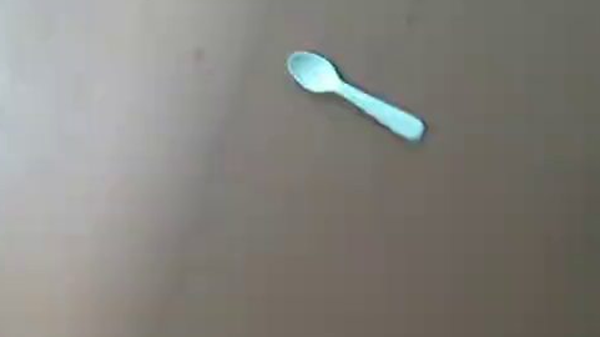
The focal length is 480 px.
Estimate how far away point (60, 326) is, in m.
0.619
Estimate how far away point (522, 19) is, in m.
0.466
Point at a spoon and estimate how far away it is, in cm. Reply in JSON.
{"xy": [312, 70], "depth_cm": 49.6}
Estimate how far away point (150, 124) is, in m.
0.526
